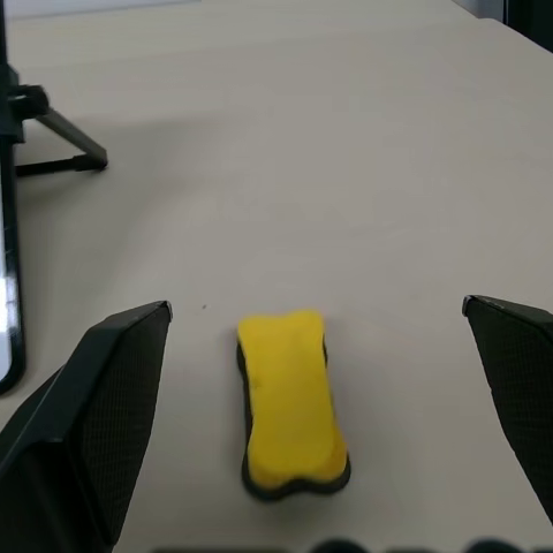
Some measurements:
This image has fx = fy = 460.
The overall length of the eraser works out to 7.0 centimetres.
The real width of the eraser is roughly 3.3 centimetres.
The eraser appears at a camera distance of 17.0 centimetres.
